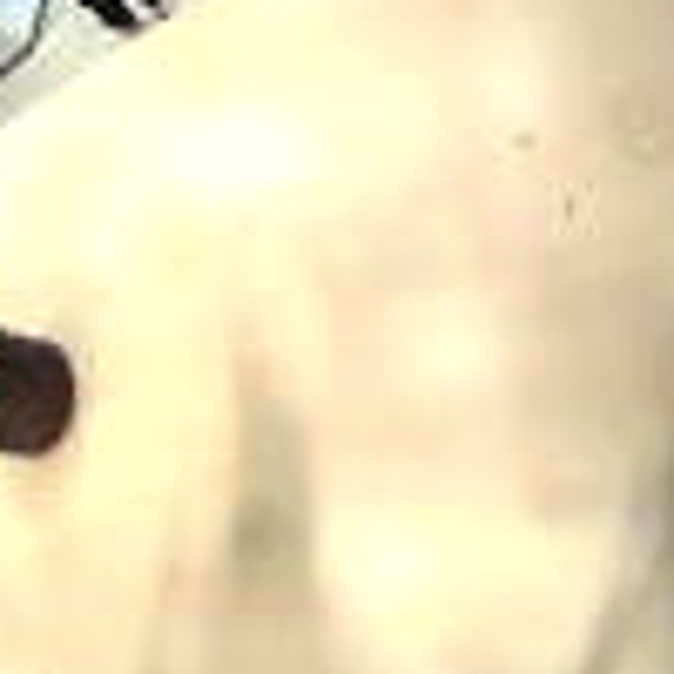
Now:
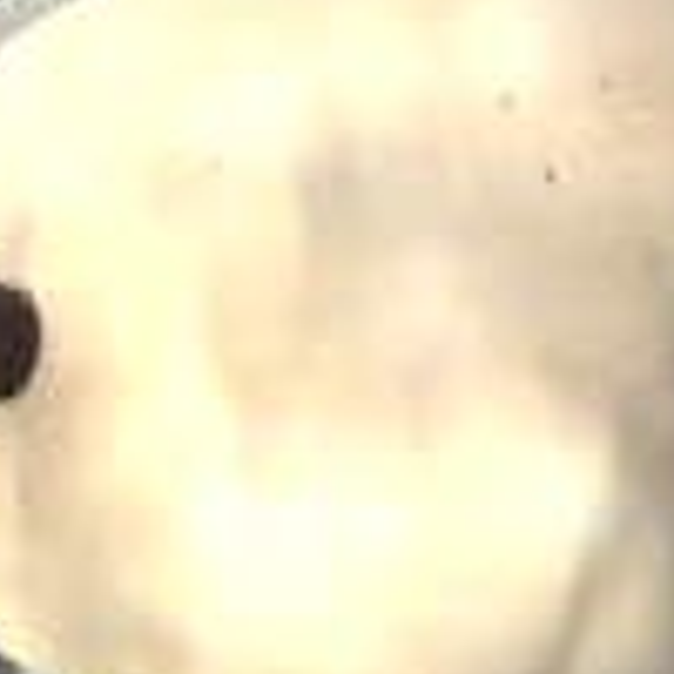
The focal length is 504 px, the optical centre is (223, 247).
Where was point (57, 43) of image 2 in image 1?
[77, 106]
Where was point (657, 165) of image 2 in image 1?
[668, 190]
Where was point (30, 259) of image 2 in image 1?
[61, 313]
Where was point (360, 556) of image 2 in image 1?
[400, 597]
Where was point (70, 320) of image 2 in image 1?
[102, 372]
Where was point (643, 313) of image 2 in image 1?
[666, 335]
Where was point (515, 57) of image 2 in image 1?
[524, 98]
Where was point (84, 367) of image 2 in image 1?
[117, 419]
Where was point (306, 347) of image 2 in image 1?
[337, 391]
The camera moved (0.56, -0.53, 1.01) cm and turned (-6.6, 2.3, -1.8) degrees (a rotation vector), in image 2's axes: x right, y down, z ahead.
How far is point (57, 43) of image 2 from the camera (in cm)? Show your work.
In image 1: (77, 106)
Lens distortion: too large to triangulate
Estimated depth ~ 58.3 cm
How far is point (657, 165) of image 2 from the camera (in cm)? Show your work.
In image 1: (668, 190)
Lens distortion: too large to triangulate
Estimated depth ~ 22.8 cm
